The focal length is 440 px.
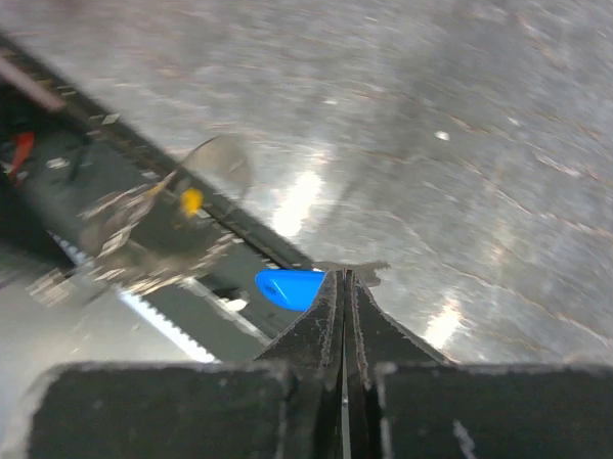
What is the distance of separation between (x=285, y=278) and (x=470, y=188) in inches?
9.04

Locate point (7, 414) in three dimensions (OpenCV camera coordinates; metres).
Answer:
(-0.346, 0.216, 0.547)

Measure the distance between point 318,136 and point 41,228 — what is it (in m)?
0.26

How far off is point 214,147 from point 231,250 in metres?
0.10

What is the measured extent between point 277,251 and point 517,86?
244 millimetres

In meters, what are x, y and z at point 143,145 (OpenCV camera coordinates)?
(-0.157, -0.082, 0.448)

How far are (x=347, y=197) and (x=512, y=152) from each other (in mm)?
138

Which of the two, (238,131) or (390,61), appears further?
(238,131)

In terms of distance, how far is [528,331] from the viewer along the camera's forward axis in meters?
0.34

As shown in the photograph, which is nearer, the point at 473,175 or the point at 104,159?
the point at 473,175

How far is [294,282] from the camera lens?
165mm

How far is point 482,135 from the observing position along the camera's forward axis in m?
0.34

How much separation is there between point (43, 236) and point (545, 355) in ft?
1.14

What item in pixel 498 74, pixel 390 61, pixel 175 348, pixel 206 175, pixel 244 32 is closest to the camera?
pixel 498 74

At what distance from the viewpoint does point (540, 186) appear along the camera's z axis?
12.77 inches

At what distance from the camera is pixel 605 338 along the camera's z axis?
1.044 feet

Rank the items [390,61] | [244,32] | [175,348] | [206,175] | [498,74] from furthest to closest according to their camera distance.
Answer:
[175,348], [206,175], [244,32], [390,61], [498,74]

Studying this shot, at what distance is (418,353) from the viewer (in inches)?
3.09

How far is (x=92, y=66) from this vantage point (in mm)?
458

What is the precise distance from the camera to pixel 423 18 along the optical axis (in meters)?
0.34

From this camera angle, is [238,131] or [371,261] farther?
[238,131]

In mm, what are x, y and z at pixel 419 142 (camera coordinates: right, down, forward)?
(93, -71, 354)

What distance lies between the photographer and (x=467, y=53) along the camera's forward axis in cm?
33.4
